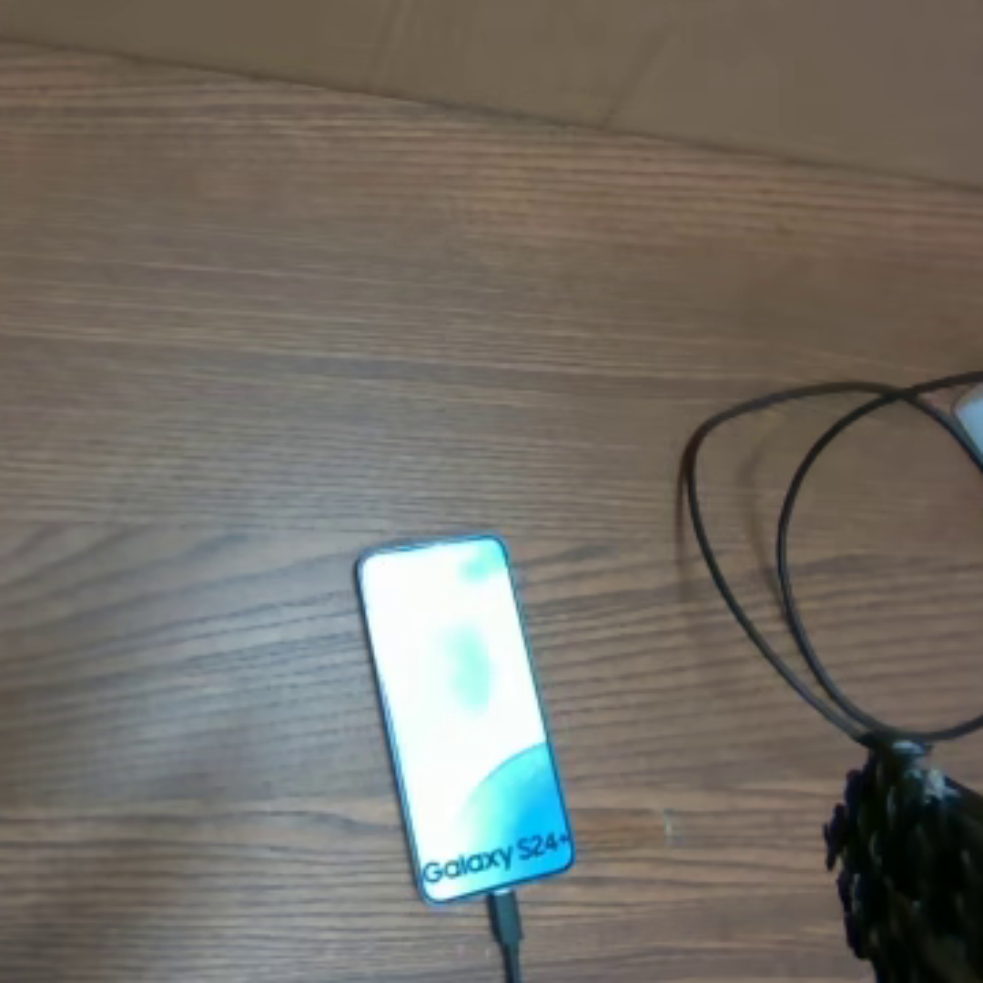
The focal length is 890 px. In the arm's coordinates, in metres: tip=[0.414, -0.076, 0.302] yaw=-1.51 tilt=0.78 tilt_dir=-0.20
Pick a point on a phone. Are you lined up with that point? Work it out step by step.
Phone: at (462, 714)
Spot straight below the gripper: (173, 770)
Gap right in the image ≈ 0.127 m
Gap up in the image ≈ 0.026 m
Image right, in the arm's axes = (cos(yaw), sin(yaw)) = (cos(-1.51), sin(-1.51)) = (0.061, -0.998)
Image up, in the arm's axes = (-sin(yaw), cos(yaw)) = (0.998, 0.061)
Move = gap right · image right + gap up · image up = 0.127 · (0.061, -0.998) + 0.026 · (0.998, 0.061) = (0.034, -0.125) m
Target = tip + move = (0.414, -0.076) + (0.034, -0.125) = (0.448, -0.201) m
Length of the move = √(0.034² + (-0.125)²) = 0.130 m
Lined up (within 0.02 m)? 0.130 ≥ 0.02, so no
